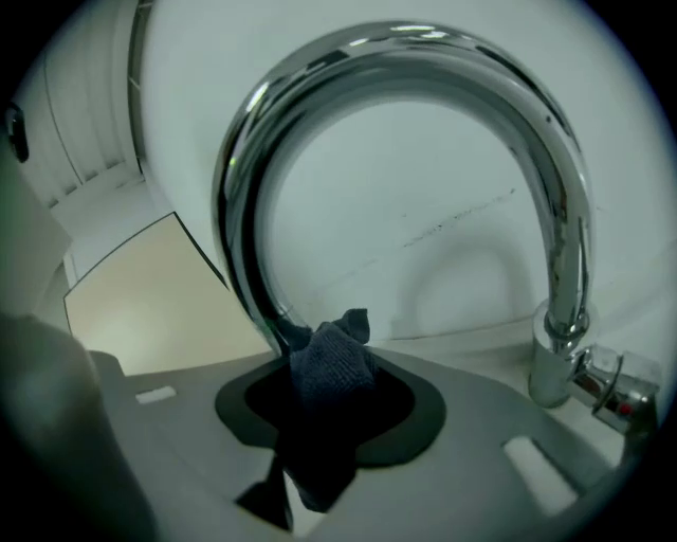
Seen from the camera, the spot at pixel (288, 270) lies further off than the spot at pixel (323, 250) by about 7.9 centimeters.
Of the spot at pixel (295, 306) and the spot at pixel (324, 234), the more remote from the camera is the spot at pixel (295, 306).
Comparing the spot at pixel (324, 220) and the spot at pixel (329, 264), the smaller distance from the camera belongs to the spot at pixel (324, 220).
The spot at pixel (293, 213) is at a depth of 20.1 centimeters.
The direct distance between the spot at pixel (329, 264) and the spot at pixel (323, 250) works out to 2.2 centimeters.
